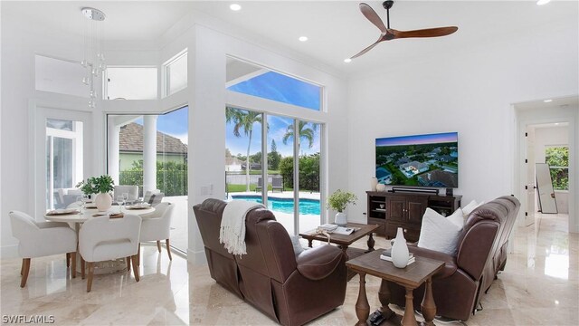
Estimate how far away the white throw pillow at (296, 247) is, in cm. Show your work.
Edge pixels: (291, 234), (297, 256)
True size ≈ 19.4 cm
Size in pixels = √((297 − 291)² + (256 − 234)²) = 23 px
Focal length ≈ 290 px
Depth = focal length × true size ÷ size in pixels = 290 × 19.4 ÷ 23 = 244.6 cm
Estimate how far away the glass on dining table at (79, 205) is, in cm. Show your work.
Edge pixels: (78, 196), (81, 212)
True size ≈ 23.7 cm
Size in pixels = √((81 − 78)² + (212 − 196)²) = 16 px
Depth = focal length × true size ÷ size in pixels = 290 × 23.7 ÷ 16 = 429.6 cm
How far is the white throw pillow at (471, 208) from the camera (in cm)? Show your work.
Edge pixels: (464, 218), (483, 201)
True size ≈ 30.3 cm
Size in pixels = √((483 − 464)² + (218 − 201)²) = 25 px
Depth = focal length × true size ÷ size in pixels = 290 × 30.3 ÷ 25 = 351.5 cm
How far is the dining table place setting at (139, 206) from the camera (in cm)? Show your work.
Edge pixels: (125, 207), (151, 205)
True size ≈ 34.7 cm
Size in pixels = √((151 − 125)² + (207 − 205)²) = 26 px
Depth = focal length × true size ÷ size in pixels = 290 × 34.7 ÷ 26 = 387.0 cm
